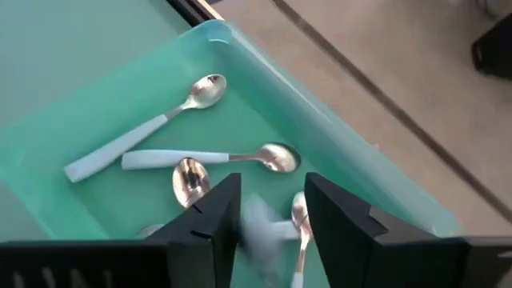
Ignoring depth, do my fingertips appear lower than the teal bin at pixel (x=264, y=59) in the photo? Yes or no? Yes.
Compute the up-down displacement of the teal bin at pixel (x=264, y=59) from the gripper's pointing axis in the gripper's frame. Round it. Jog 5 centimeters up.
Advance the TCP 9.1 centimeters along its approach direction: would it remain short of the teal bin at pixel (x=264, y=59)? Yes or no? Yes.
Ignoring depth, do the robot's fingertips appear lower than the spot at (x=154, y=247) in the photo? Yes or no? No.
